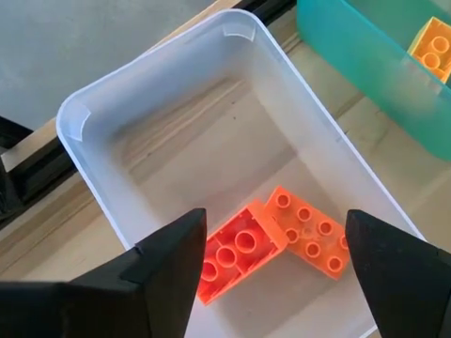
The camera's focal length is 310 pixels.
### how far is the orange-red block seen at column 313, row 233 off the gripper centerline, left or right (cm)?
About 2.8 cm to the right, I think.

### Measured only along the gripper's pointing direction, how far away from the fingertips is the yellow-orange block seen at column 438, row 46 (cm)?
Something like 14.9 cm.

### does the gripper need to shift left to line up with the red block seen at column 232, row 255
yes

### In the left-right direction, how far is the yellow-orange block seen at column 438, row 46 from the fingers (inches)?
Best guess: 5.0 in to the right.

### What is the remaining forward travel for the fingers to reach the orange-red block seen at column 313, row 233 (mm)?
Something like 73 mm.

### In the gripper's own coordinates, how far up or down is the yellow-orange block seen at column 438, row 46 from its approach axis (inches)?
Move 2.6 in up.

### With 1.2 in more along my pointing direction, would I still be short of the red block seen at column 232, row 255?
yes

